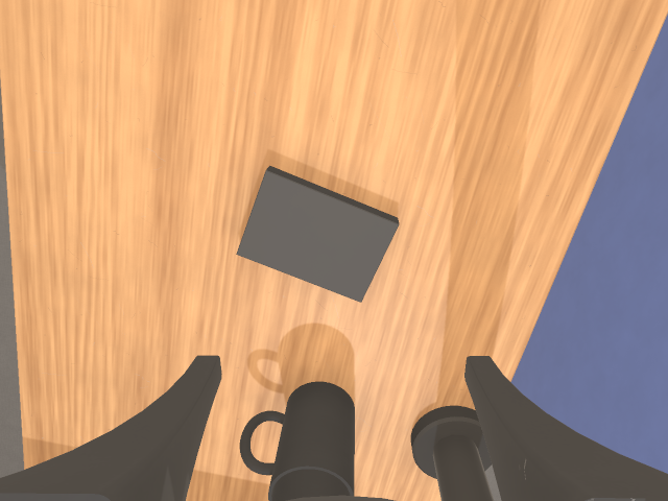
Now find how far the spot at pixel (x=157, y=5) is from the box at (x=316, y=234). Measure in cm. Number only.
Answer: 22.3
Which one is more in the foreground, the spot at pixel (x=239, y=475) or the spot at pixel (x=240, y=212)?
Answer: spot at pixel (x=240, y=212)
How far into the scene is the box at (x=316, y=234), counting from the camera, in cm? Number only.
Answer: 41.2
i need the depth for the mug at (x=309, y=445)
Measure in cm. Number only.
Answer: 41.3
